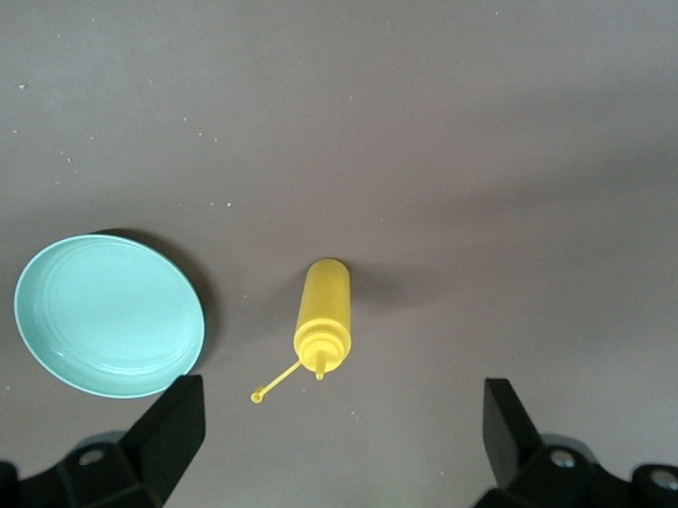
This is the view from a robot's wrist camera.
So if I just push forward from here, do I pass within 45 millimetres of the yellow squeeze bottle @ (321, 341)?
No
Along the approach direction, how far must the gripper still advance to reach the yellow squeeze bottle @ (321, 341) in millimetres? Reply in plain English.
213 millimetres.
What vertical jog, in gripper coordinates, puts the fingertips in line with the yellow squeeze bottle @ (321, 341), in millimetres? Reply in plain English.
You'd move 67 millimetres down.
